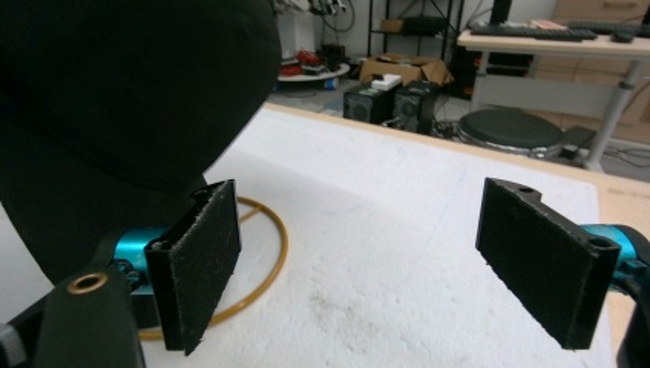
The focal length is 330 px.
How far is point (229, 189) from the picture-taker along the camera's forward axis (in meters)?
0.098

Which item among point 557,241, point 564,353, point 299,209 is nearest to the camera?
point 557,241

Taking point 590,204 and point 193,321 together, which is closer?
point 193,321

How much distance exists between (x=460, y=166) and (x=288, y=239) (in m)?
0.227

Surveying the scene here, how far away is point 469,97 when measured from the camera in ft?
8.963

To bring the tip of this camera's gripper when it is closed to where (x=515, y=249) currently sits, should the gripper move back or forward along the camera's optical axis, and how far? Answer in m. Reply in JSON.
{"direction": "back", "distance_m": 0.028}

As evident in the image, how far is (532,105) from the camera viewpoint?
5.362ft

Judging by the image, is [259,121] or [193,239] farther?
[259,121]

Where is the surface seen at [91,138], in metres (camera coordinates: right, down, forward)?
(-0.098, -0.019, 0.138)

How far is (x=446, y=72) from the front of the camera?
2743 mm

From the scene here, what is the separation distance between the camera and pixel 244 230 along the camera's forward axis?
290mm

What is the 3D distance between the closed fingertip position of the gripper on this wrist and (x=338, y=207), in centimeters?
21.0

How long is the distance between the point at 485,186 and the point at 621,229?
0.106ft

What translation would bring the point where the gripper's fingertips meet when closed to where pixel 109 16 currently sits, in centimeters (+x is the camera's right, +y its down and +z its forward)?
(-8.9, -6.9, 1.0)

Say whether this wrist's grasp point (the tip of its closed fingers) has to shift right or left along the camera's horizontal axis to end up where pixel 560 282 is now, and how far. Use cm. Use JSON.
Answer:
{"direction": "right", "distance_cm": 4.1}

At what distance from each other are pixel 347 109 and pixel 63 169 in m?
1.683

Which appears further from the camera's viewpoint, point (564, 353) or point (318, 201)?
point (318, 201)

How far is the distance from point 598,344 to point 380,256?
142 mm

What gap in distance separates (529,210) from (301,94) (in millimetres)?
3054

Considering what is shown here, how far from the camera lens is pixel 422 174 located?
37.5 centimetres

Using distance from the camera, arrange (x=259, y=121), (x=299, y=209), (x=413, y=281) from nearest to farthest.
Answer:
(x=413, y=281)
(x=299, y=209)
(x=259, y=121)

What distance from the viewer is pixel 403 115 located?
1799 mm

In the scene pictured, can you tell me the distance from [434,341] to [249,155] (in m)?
0.300

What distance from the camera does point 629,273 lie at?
0.067 m

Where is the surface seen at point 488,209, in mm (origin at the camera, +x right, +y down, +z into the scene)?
(48, 8, 97)

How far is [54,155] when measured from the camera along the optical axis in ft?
0.452

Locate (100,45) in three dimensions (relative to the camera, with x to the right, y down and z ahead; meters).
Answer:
(-0.085, -0.052, 0.125)
